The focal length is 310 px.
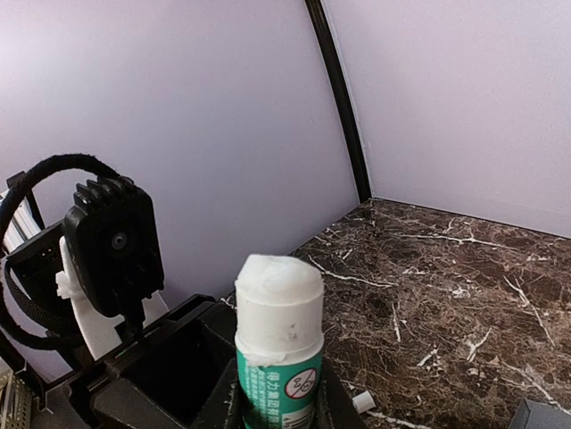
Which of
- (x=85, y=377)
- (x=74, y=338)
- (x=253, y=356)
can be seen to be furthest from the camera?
(x=74, y=338)

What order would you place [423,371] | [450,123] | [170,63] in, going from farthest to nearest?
[450,123] > [170,63] > [423,371]

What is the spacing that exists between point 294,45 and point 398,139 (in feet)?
1.19

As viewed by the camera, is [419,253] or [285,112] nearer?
[419,253]

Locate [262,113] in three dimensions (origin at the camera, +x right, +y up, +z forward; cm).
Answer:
(-3.4, 23.7, 68.5)

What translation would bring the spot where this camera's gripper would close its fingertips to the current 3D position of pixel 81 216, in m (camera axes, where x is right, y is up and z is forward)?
(-0.070, 0.051, 0.000)

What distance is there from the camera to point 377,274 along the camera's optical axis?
56.2cm

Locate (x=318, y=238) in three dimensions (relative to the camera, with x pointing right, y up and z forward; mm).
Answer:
(104, -57, 758)

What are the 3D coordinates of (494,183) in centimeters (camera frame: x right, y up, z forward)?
(48.3, 7.0, 56.0)

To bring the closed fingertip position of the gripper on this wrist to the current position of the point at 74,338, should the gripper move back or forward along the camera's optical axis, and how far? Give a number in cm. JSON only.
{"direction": "forward", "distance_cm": 8.1}

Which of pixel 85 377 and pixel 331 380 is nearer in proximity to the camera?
pixel 331 380

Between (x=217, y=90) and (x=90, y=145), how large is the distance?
28.6 cm

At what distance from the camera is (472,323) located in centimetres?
37.9

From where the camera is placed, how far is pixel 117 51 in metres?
0.47

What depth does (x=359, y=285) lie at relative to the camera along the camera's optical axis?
55.1 cm

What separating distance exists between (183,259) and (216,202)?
0.470 ft

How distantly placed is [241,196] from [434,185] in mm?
481

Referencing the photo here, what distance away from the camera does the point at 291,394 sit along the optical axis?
6.8 cm

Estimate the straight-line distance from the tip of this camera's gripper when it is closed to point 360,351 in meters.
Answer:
0.38

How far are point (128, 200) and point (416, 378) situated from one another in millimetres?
401

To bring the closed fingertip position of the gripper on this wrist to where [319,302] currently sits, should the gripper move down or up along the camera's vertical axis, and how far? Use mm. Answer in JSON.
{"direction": "up", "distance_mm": 32}

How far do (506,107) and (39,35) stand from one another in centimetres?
90.4

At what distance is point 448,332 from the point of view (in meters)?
0.38

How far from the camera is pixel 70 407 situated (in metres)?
0.42

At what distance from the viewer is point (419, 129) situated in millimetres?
666

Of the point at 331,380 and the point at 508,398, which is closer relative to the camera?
the point at 331,380

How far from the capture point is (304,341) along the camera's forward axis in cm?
6.6
